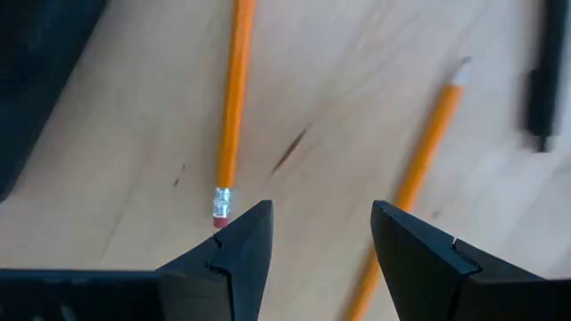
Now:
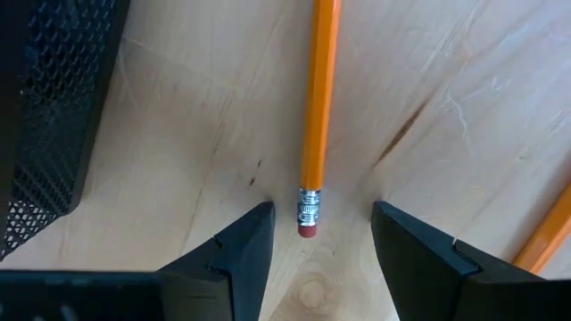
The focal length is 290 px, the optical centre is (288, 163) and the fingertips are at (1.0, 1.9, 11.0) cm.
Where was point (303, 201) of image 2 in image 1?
[218, 197]
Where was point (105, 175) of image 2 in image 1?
[38, 175]
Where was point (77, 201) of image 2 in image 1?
[7, 193]
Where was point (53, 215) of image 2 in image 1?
out of view
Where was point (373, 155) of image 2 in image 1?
[270, 164]
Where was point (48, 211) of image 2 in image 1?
out of view
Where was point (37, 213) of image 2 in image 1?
out of view
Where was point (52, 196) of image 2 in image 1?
out of view
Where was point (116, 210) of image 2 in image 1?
[43, 208]
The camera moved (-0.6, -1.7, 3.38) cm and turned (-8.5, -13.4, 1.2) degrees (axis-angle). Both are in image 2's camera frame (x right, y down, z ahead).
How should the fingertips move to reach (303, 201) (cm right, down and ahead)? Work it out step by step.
In image 1: (218, 197)
Lens distortion: small
Without the rotation = (218, 197) rotated by (8.5, 13.4, -1.2) degrees = (288, 154)
Shift in y = 154 − 201 = -47 px
Pixels from centre = 154 − 163 = -9 px
Depth = (focal length × move down − pixels from centre × move ahead) ÷ shift = (290 × (-1.7) − (-9) × 3.38) ÷ (-47) = (-493 − (-30.42)) ÷ (-47) = -462.58 ÷ (-47) = 9.8 cm
Right of the camera = (x − centre x) × depth ÷ focal length = (303 − 288) × 9.8 ÷ 290 = 0.5 cm
Down from the camera = (y − centre y) × depth ÷ focal length = (201 − 163) × 9.8 ÷ 290 = 1.3 cm
From the fingertips = (right, down, depth) − fingertips = (0.5, 1.3, 9.8) − (1.0, 1.9, 11.0) = (-0.5, -0.6, -1.2) cm
Would closing now pinch that exact spot? yes
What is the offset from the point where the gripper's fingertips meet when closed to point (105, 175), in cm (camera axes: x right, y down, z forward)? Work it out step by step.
In image 1: (38, 175)
Lens distortion: small
Without the rotation = (38, 175) rotated by (8.5, 13.4, -1.2) degrees = (137, 137)
Shift in y = 137 − 175 = -38 px
Pixels from centre = 137 − 163 = -26 px
Depth = (focal length × move down − pixels from centre × move ahead) ÷ shift = (290 × (-1.7) − (-26) × 3.38) ÷ (-38) = (-493 − (-87.88)) ÷ (-38) = -405.12 ÷ (-38) = 10.7 cm
Right of the camera = (x − centre x) × depth ÷ focal length = (105 − 288) × 10.7 ÷ 290 = -6.8 cm
Down from the camera = (y − centre y) × depth ÷ focal length = (175 − 163) × 10.7 ÷ 290 = 0.4 cm
From the fingertips = (right, down, depth) − fingertips = (-6.8, 0.4, 10.7) − (1.0, 1.9, 11.0) = (-7.8, -1.5, -0.3) cm
Would closing now pinch that exact spot? no
